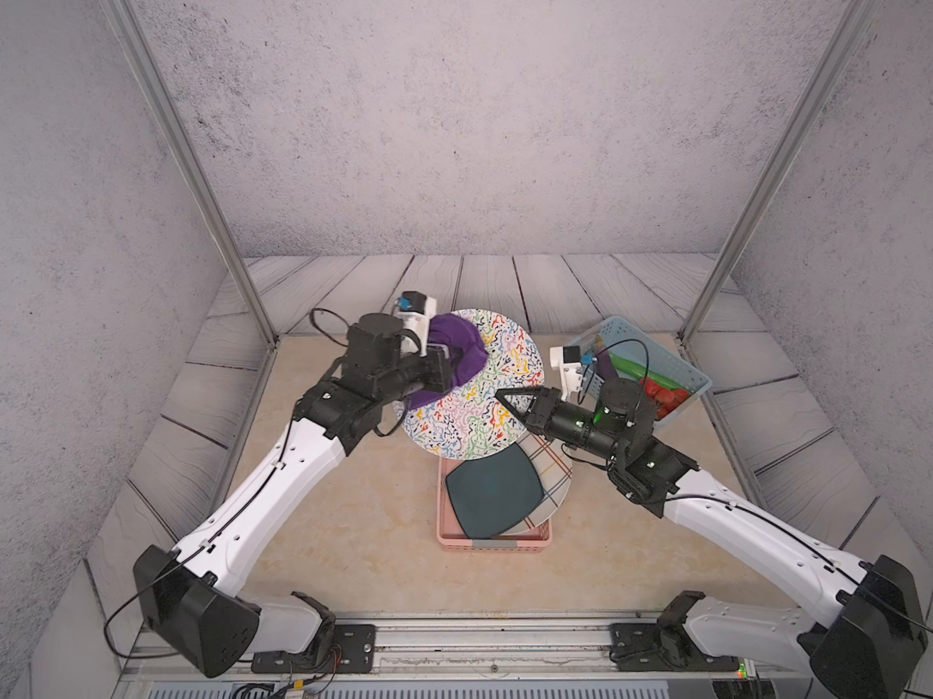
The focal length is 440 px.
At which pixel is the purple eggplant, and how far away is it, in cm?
(604, 366), 114.2 cm
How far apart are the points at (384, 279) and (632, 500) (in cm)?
80.6
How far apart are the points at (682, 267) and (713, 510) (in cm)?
78.8
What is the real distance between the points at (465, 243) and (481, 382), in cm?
47.1
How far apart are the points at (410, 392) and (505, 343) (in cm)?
19.8
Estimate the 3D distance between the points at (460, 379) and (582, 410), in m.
0.192
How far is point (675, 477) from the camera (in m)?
0.540
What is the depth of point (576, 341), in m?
1.119
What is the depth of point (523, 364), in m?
0.706
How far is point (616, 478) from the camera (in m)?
0.571
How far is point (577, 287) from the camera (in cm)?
115.6
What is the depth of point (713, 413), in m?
1.096
